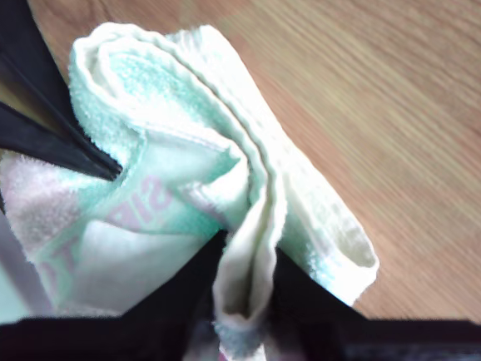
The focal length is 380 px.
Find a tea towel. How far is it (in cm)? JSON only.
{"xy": [204, 121], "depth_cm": 12.3}
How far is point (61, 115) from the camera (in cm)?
13.3
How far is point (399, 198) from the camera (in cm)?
12.3
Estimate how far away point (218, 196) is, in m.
0.12
